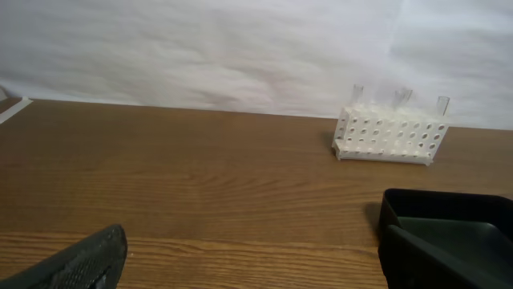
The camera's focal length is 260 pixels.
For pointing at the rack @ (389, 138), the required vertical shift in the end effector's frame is down.
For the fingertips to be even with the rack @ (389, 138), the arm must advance 35.3 centimetres.
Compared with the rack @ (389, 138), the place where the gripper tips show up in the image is lower.
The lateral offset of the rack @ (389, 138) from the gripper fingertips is 23.6 centimetres right.
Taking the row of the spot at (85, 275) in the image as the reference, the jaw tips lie above it.
